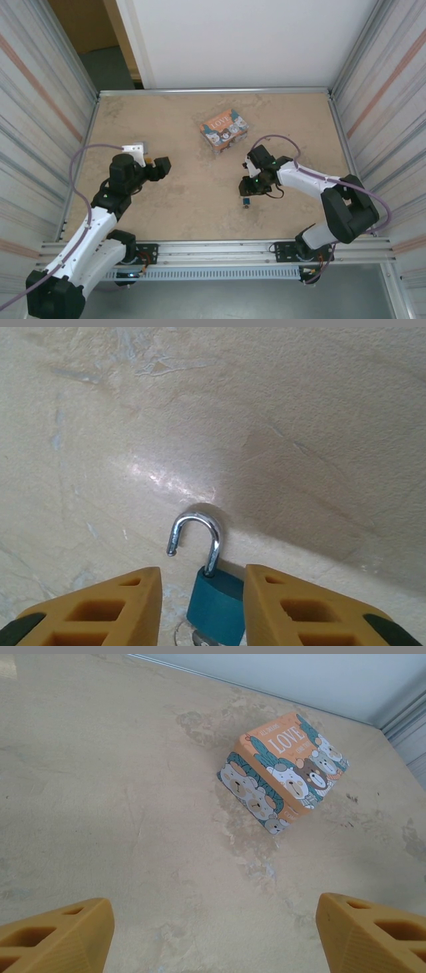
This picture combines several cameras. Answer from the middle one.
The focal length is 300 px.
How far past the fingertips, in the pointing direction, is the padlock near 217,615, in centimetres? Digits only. 1.0
